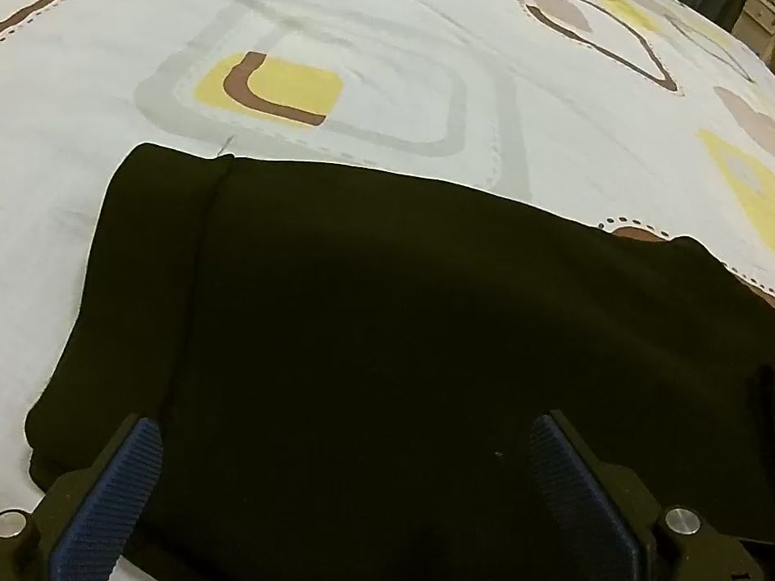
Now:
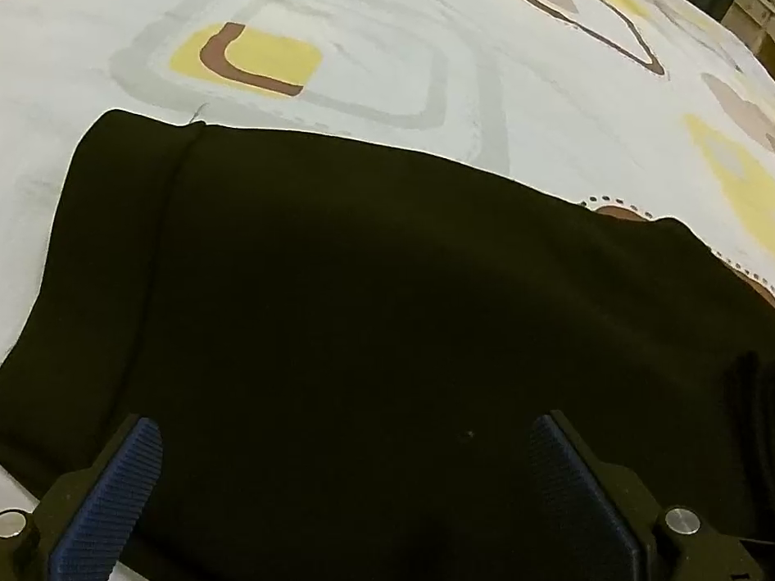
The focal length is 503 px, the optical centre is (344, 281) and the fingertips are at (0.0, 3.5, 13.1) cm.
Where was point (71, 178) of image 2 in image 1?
[106, 209]
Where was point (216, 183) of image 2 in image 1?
[249, 217]
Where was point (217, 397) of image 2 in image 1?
[253, 422]
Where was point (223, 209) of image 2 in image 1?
[256, 242]
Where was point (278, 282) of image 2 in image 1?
[311, 312]
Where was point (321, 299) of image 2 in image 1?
[352, 328]
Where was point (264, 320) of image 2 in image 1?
[298, 348]
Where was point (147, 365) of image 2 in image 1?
[185, 391]
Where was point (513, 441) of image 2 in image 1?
[517, 445]
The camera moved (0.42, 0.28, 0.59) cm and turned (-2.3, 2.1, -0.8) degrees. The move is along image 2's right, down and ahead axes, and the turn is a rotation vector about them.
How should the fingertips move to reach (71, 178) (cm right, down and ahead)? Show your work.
In image 1: (106, 209)
Lens distortion: too large to triangulate
Depth by eye ≈ 16.1 cm
Right of the camera ≈ -9.9 cm
Down from the camera ≈ -3.8 cm
From the fingertips = (right, down, depth) - fingertips = (-9.9, -3.8, 16.1) - (0.0, 3.5, 13.1) = (-9.9, -7.3, 3.0) cm
Between the fingers? no
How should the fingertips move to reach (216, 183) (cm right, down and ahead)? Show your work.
In image 1: (249, 217)
Lens distortion: too large to triangulate
Depth by eye ≈ 16.5 cm
Right of the camera ≈ -4.4 cm
Down from the camera ≈ -3.3 cm
From the fingertips = (right, down, depth) - fingertips = (-4.4, -3.3, 16.5) - (0.0, 3.5, 13.1) = (-4.4, -6.8, 3.4) cm
Between the fingers? no
